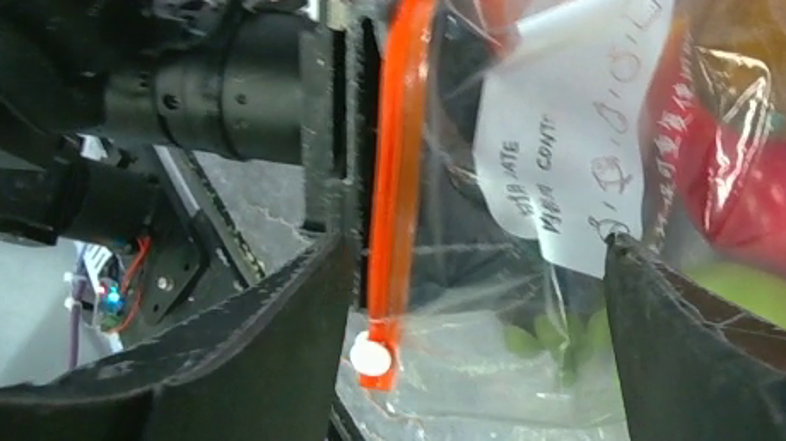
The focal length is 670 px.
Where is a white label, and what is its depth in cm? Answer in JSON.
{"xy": [557, 154], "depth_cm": 18.6}
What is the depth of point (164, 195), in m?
0.525
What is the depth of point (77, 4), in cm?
18.0
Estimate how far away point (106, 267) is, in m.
0.540
